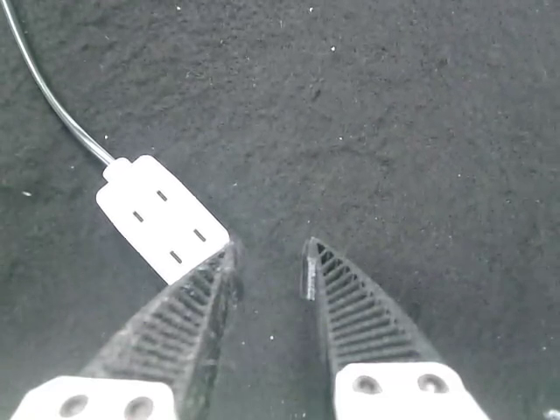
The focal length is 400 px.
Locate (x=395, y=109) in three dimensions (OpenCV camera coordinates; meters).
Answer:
(0.057, -0.045, 0.190)

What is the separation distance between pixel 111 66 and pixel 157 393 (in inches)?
6.03

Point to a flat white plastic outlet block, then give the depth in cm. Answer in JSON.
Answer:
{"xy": [161, 214], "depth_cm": 15.6}

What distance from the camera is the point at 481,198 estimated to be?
0.612ft

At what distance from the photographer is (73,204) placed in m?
0.169

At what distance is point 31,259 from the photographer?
165 mm

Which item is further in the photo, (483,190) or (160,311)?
(483,190)

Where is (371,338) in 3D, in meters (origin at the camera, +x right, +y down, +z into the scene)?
(0.022, 0.031, 0.092)

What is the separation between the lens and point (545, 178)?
0.192 m

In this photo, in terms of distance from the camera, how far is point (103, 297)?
164mm

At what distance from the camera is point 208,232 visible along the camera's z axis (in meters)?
0.156

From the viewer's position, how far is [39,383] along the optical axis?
0.513ft

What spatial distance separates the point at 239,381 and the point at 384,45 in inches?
6.60

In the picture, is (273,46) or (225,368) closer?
(225,368)

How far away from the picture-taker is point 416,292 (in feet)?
0.577

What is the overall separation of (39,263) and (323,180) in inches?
4.92

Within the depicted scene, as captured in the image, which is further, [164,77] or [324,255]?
[164,77]

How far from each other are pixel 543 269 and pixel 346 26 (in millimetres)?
147
